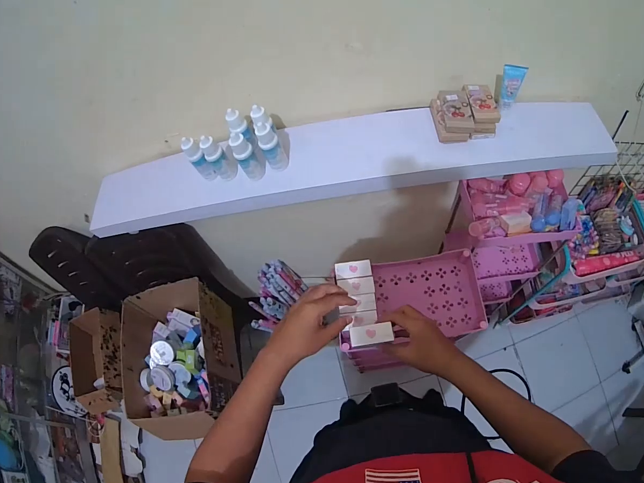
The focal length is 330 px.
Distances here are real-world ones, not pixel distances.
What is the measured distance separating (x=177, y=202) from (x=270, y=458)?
1172 millimetres

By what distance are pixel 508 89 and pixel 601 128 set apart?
281 millimetres

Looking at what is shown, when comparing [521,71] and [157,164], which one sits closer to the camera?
[521,71]

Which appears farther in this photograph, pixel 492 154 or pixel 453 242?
pixel 453 242

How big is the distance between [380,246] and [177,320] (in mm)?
737

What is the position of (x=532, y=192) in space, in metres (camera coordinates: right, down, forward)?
(0.489, -0.112, 0.658)

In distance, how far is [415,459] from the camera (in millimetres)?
300

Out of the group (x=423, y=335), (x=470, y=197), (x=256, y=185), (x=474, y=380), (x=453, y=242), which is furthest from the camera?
(x=453, y=242)

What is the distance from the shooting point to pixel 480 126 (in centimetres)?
49.7

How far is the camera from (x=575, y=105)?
53.6 cm

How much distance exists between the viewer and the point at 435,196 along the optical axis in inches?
33.30

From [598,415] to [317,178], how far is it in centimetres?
166.4

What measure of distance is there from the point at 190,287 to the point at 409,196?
0.781 meters

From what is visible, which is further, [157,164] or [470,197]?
[470,197]

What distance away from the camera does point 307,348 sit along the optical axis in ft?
1.524

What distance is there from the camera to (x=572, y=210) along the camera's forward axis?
0.601 metres

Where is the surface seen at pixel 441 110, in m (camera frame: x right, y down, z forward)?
(0.203, -0.228, 0.519)

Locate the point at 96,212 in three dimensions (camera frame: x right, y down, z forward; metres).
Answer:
(-0.559, -0.058, 0.672)

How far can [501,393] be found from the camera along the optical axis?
0.391 m

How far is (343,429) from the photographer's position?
0.499 metres

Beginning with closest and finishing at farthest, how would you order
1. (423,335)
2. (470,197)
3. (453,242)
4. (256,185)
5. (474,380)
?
(474,380), (423,335), (256,185), (470,197), (453,242)

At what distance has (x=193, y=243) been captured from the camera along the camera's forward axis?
3.297 ft

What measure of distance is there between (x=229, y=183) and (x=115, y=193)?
32.4 centimetres
